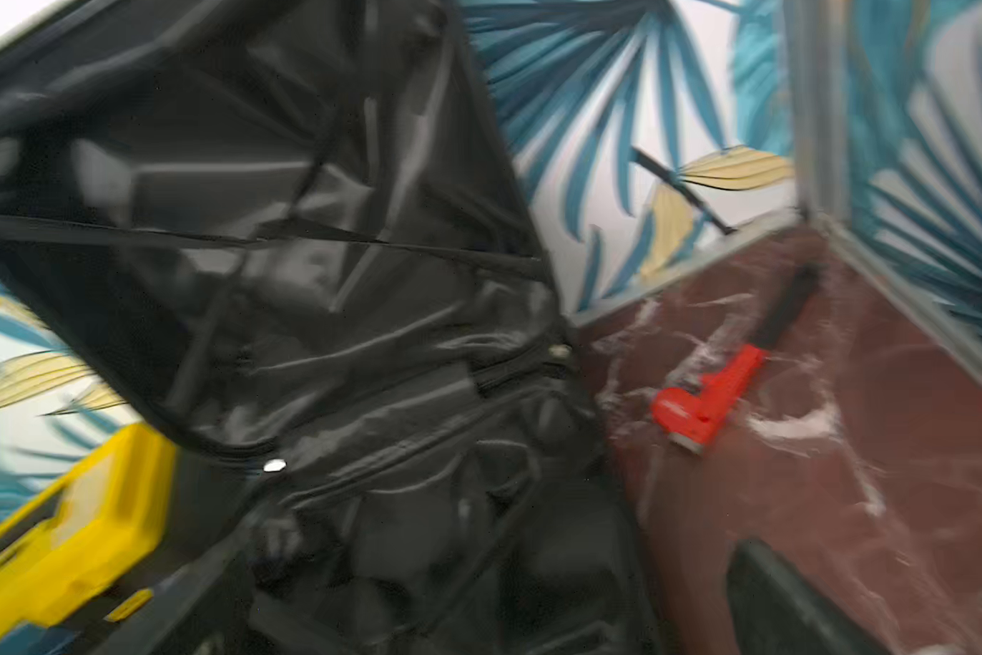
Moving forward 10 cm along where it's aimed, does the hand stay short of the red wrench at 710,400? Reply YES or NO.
YES.
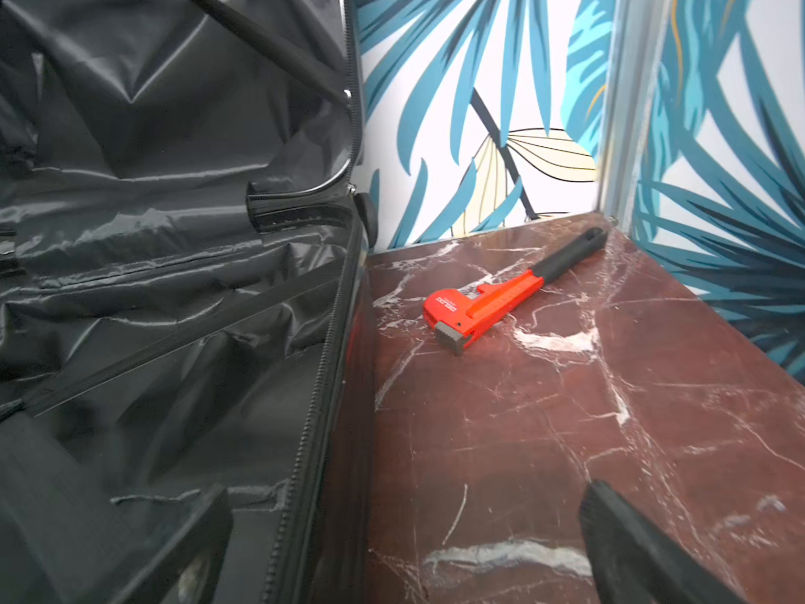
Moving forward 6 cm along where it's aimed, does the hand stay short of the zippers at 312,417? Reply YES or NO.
NO.
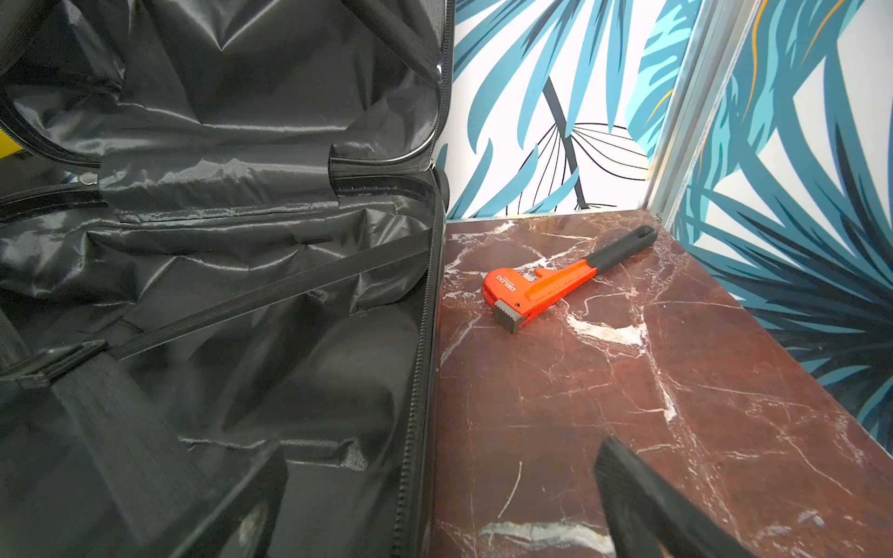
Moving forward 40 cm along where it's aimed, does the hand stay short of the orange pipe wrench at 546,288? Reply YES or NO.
NO.
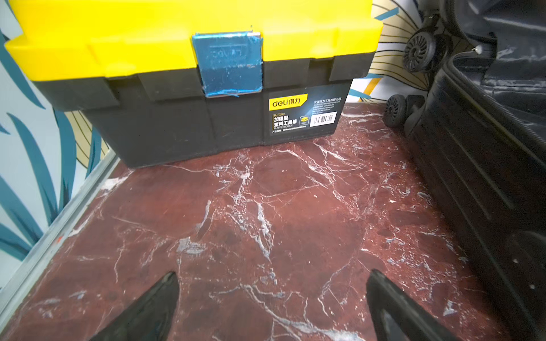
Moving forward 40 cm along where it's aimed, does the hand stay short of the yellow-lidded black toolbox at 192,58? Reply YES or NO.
NO.
